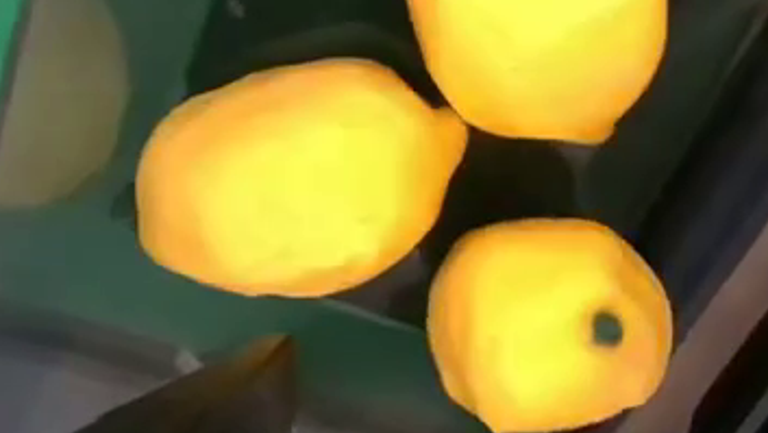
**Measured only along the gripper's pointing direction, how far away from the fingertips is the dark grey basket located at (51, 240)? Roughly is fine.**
3 inches ahead.

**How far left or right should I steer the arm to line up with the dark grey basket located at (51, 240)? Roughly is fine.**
Approximately 5 inches left.

